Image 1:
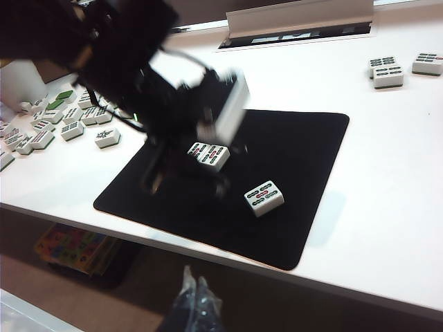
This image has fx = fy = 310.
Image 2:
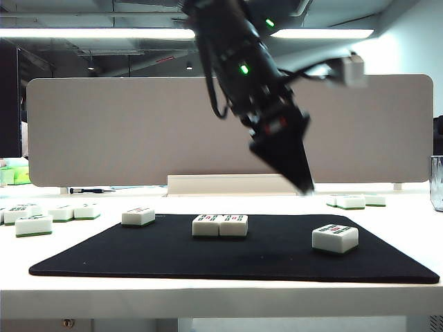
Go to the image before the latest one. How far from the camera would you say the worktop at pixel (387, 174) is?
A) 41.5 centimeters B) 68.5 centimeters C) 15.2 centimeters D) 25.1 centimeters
A
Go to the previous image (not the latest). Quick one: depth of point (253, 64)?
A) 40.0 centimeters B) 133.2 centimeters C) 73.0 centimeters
C
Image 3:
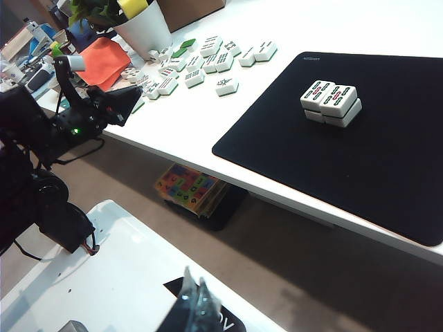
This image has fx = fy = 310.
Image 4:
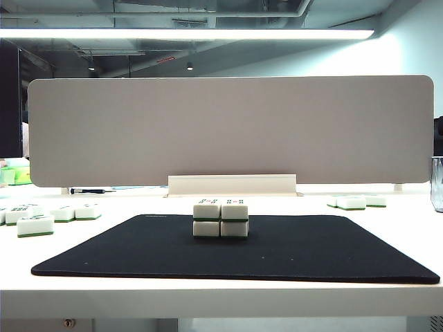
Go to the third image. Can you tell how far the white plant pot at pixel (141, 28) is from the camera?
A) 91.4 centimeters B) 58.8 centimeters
A
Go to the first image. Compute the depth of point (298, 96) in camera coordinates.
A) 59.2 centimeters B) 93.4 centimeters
A
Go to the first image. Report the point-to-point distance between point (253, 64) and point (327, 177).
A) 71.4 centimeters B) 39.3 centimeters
B
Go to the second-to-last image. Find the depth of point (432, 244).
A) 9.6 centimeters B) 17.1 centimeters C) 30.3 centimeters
C
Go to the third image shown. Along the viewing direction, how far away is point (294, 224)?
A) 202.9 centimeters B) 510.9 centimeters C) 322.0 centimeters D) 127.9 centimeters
D
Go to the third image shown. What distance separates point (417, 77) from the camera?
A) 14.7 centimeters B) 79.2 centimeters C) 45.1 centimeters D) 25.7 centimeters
C
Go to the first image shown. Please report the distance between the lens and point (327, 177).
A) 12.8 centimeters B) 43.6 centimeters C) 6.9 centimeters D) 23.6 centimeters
B
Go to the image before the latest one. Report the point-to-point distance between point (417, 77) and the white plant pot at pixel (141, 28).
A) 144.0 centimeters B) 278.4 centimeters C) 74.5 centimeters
C
